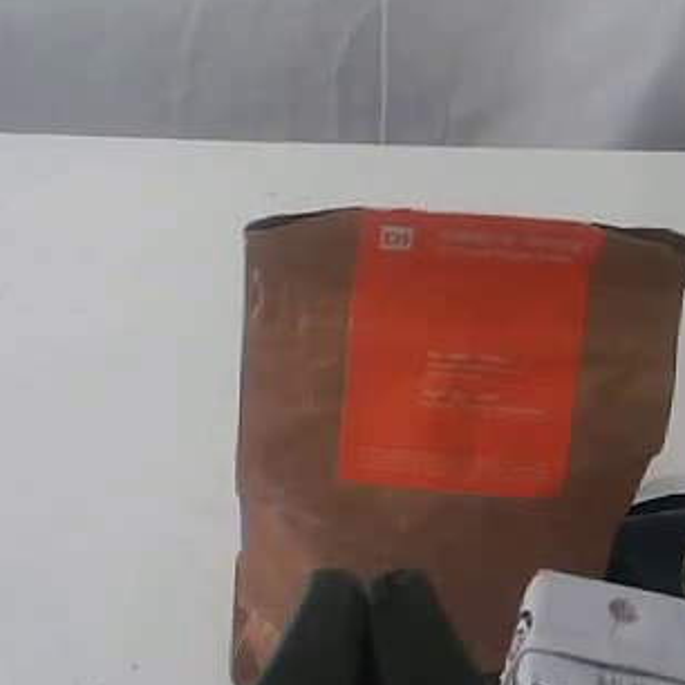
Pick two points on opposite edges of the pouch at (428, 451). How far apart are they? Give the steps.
True size ≈ 11.8 cm
Edge pixels: (241, 444), (648, 460)
Size in the image = √((648 - 241)² + (460 - 444)²) = 407 px
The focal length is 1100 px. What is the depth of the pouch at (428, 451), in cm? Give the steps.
Distance from the camera = focal length · true size / size in the image = 1100 · 11.8 / 407 = 31.9 cm
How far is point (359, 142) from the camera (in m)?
0.802
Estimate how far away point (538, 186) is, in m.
0.706
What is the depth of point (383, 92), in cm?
78.2
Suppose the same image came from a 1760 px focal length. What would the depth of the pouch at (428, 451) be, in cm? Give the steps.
Distance from the camera = focal length · true size / size in the image = 1760 · 11.8 / 407 = 51.0 cm
